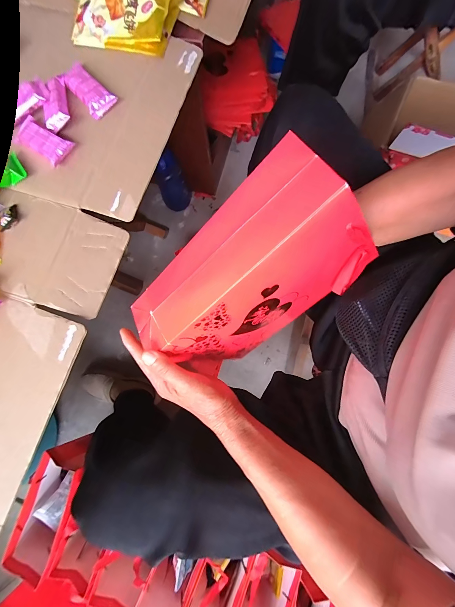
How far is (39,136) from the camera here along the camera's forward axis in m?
0.362

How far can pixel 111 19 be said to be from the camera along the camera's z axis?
1.346ft

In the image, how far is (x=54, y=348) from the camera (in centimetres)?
33.1

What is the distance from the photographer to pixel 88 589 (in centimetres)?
46.5

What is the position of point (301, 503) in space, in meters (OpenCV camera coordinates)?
(0.072, 0.195, 0.256)

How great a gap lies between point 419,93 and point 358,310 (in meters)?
0.697

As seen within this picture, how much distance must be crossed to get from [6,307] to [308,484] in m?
0.410

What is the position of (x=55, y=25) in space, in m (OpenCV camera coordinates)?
(-0.280, -0.452, 0.428)

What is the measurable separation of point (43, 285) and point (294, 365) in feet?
2.028

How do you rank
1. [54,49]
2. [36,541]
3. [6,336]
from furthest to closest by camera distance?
[36,541], [54,49], [6,336]

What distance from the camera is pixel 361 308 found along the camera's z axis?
1.038 feet

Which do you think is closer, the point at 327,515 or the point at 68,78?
the point at 327,515

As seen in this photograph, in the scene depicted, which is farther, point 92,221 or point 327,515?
point 92,221

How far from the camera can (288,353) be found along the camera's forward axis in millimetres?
759

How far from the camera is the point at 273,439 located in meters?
0.302

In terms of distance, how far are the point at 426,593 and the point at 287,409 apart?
0.635ft

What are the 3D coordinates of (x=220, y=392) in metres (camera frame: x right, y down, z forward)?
(-0.008, 0.101, 0.299)

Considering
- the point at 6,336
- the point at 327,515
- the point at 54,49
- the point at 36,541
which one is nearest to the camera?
the point at 327,515

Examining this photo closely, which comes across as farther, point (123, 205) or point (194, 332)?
point (123, 205)

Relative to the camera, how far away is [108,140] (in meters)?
0.382

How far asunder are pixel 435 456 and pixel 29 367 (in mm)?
411

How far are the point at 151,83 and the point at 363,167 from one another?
1.147 ft

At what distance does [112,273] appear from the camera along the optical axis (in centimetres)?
37.3
